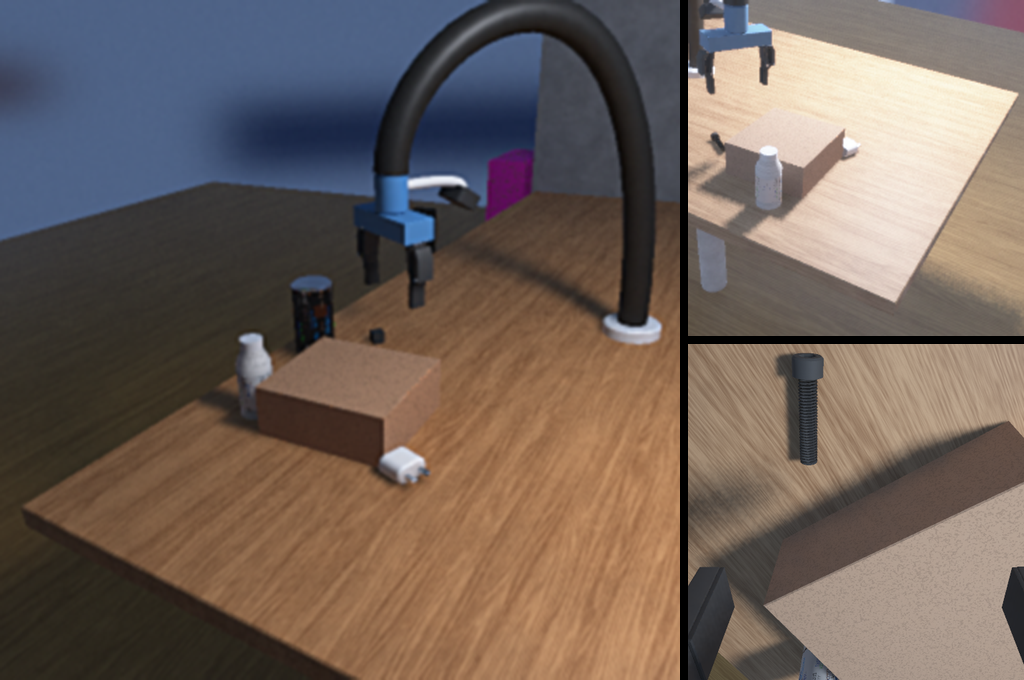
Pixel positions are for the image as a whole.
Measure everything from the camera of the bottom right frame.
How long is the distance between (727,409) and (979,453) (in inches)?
6.46

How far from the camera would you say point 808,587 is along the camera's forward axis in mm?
244

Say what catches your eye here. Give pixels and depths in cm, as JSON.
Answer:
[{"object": "bolt", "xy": [808, 402], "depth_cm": 24.2}, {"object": "box", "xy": [936, 578], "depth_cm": 23.7}]

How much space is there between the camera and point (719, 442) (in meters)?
0.27

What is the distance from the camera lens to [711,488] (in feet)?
0.96

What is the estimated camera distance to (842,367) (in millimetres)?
244

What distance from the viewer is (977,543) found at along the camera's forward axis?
0.732ft

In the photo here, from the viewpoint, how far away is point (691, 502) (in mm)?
299

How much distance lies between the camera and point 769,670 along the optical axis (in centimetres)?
40.4

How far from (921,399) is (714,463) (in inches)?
5.86

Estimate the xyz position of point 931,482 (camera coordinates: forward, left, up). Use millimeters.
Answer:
(254, -48, 19)

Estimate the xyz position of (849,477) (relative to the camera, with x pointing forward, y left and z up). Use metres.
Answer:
(0.284, 0.005, 0.025)

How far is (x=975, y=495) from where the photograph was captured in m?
0.22

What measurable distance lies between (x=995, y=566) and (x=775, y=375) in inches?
6.93
